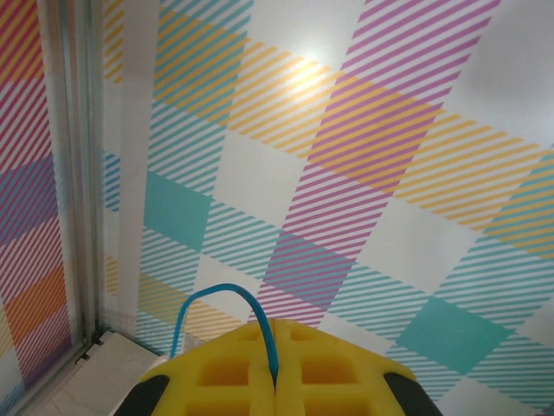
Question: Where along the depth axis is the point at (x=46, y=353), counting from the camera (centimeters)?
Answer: 52.9

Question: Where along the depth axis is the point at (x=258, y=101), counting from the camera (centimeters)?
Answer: 32.1

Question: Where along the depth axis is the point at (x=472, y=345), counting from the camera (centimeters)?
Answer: 37.1

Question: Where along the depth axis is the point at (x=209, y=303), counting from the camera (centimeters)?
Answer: 48.3

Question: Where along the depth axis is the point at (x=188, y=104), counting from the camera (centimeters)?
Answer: 34.5

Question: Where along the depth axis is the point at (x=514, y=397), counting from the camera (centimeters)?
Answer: 38.5

